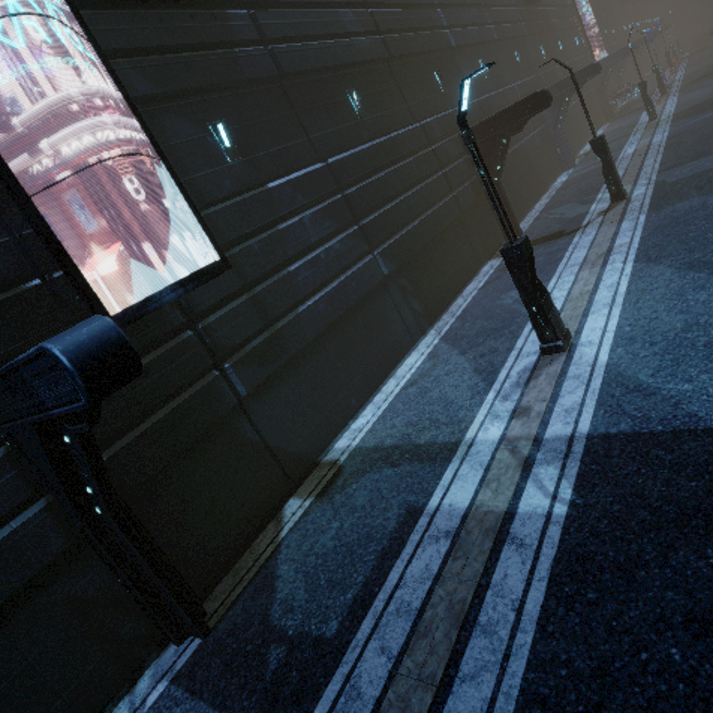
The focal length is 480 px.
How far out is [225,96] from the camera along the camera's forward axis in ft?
35.5

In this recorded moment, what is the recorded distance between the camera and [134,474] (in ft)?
26.6

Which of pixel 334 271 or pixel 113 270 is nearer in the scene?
pixel 113 270

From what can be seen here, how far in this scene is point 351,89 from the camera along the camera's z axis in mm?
14371

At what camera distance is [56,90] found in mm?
8002

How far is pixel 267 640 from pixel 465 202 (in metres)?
15.8

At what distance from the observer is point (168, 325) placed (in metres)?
8.85

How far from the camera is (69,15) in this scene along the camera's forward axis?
26.0 ft

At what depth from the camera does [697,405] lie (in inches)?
265

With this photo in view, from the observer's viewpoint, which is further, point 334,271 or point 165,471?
point 334,271

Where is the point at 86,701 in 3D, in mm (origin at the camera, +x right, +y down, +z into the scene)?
(-3855, 4900, 7436)

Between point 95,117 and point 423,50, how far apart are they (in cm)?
1406

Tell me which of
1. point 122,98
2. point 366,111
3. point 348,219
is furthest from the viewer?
point 366,111

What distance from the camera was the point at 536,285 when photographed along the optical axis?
32.1 ft

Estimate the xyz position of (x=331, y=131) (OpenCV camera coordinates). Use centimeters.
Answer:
(-70, -654, 1337)

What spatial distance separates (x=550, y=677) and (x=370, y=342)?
30.0 ft

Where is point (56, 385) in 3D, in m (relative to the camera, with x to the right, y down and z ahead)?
(-2.92, 0.26, 4.82)

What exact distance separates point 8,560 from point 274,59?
11.9 meters

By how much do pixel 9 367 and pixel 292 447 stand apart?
6.23 meters

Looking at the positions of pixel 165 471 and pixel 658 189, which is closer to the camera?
pixel 165 471

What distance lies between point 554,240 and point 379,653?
15054 millimetres

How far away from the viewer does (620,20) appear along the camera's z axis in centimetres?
6041

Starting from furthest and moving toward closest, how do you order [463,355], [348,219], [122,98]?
[348,219] > [463,355] > [122,98]
